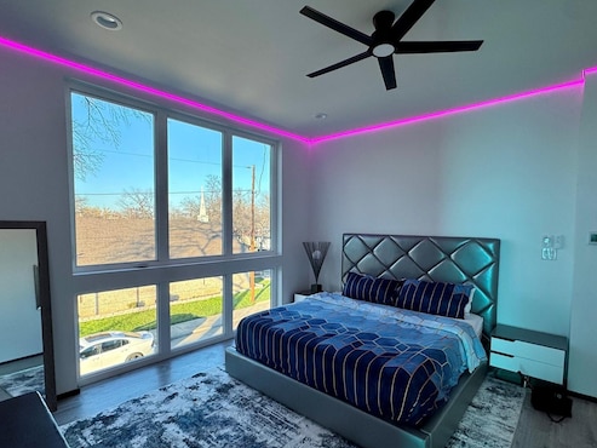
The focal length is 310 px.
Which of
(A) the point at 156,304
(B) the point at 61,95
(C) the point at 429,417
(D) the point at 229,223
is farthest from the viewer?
(D) the point at 229,223

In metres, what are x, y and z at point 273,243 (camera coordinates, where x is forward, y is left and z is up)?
(5.00, 0.39, -0.34)

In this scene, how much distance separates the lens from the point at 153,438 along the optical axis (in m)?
2.26

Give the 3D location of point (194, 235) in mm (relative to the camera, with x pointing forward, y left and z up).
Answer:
(4016, 1310, -164)

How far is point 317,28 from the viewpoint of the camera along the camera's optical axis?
2.32 metres

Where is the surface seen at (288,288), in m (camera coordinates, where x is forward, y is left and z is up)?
(5.09, 0.14, -1.08)

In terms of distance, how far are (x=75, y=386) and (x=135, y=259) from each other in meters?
1.31

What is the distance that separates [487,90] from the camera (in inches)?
128

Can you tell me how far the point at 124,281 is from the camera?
3341mm

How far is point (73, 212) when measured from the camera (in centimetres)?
309

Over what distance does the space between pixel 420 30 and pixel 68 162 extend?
3.21 meters

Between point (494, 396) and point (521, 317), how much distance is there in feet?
3.19

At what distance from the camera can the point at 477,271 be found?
11.3 ft

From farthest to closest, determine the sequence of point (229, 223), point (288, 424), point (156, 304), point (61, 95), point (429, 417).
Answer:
1. point (229, 223)
2. point (156, 304)
3. point (61, 95)
4. point (288, 424)
5. point (429, 417)

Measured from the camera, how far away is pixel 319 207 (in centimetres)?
528

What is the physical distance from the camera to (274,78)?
3133 mm

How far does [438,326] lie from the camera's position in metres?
2.85

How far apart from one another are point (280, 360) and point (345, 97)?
283cm

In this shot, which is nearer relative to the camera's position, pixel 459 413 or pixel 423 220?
pixel 459 413

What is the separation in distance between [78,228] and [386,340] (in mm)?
3090

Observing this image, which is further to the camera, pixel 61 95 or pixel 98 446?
pixel 61 95

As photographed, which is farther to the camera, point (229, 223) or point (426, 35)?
point (229, 223)

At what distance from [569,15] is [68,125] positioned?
4.08 metres
